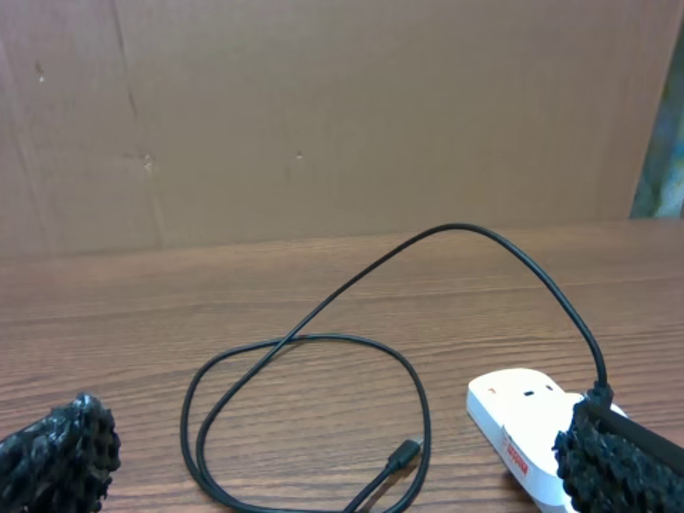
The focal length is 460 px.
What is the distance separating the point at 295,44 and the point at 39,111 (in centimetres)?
31.7

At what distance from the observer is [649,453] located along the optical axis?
0.071 metres

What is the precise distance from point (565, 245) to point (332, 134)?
33.3cm

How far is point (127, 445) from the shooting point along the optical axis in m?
0.330

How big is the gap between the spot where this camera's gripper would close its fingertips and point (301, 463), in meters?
0.243

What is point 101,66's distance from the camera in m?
0.534

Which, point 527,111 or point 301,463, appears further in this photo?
point 527,111

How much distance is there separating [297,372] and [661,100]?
587 mm

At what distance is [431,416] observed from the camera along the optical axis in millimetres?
344

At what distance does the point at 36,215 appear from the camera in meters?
0.601

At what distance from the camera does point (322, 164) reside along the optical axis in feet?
1.970

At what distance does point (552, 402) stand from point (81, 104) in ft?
1.912

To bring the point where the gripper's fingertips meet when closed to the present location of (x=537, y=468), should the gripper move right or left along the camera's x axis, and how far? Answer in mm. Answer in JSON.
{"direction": "right", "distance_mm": 107}

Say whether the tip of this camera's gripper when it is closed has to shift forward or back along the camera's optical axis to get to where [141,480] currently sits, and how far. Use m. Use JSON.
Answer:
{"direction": "forward", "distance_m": 0.209}

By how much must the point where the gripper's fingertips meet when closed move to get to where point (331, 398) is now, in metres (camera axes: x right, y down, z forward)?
(-0.009, 0.078, 0.271)

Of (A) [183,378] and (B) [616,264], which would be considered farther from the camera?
(B) [616,264]

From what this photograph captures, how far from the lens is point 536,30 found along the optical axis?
551mm

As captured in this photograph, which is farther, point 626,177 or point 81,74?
point 626,177

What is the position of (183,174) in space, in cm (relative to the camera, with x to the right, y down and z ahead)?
(-20.4, -10.5, 59.3)

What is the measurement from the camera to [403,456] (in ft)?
0.984

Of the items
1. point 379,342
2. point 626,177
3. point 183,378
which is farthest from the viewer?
point 626,177

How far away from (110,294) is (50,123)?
22.5 centimetres

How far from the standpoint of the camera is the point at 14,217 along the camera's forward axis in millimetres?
599

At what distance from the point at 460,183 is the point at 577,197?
0.173 metres

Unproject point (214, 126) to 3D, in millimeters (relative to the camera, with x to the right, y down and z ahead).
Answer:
(-158, -161, 571)

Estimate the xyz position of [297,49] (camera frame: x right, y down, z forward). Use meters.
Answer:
(-0.053, -0.244, 0.542)

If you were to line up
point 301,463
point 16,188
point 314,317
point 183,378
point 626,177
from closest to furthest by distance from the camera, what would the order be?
1. point 301,463
2. point 183,378
3. point 314,317
4. point 16,188
5. point 626,177
